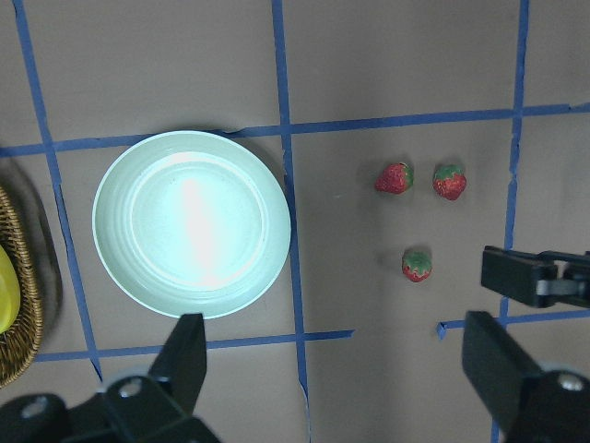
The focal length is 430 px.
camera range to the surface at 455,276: 48.7 cm
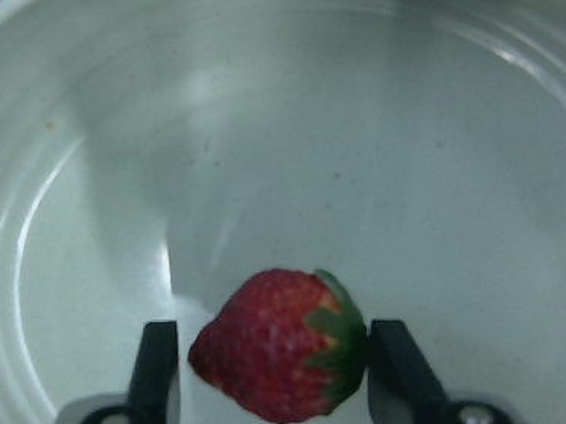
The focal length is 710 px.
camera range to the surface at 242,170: 15.0 cm
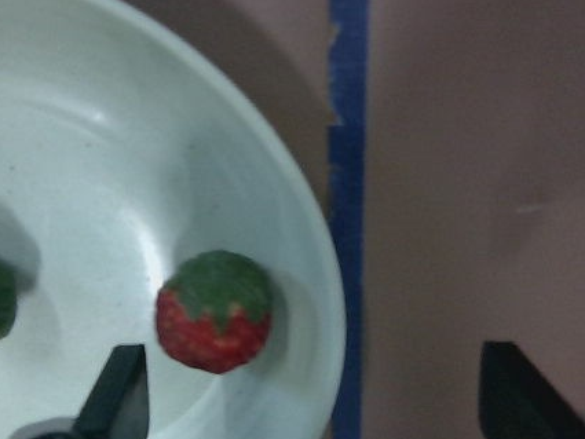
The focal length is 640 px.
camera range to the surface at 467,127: 16.6 cm
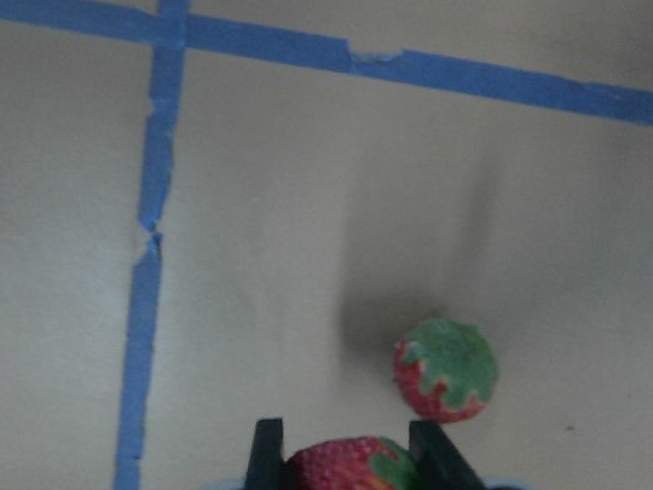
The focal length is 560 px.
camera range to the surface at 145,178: 17.8 cm
